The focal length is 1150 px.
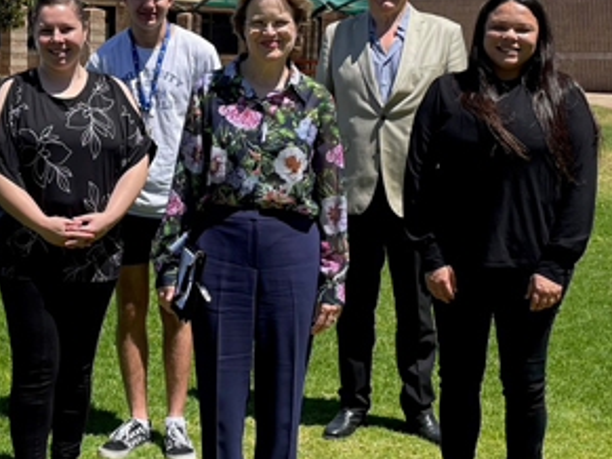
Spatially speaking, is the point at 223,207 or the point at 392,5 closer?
the point at 223,207

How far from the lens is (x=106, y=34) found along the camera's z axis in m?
37.9

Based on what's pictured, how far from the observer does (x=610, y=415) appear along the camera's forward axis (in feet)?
19.2

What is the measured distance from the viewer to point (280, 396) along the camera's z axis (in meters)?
3.94

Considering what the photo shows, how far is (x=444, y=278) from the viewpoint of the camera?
4.13m

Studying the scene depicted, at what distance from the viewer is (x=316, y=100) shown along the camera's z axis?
397 cm

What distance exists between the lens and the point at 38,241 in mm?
4022

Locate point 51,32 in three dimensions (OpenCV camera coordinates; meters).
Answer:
(-0.90, -0.70, 3.99)

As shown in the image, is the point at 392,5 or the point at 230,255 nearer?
the point at 230,255

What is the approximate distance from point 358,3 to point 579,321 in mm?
14670

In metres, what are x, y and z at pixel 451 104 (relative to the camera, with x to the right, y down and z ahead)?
(0.50, -0.44, 4.12)

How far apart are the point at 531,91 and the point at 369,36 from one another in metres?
1.33

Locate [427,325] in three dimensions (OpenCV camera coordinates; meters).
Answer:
(0.56, 0.44, 5.55)

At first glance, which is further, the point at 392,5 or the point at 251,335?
the point at 392,5

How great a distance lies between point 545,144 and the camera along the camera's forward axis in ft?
13.2

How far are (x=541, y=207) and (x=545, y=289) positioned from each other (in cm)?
28

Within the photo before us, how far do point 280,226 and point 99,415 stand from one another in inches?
85.5

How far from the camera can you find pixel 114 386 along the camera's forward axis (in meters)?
6.09

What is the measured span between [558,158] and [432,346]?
1.77m

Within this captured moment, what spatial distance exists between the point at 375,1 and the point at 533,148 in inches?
57.9

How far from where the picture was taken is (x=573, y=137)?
4.07 metres
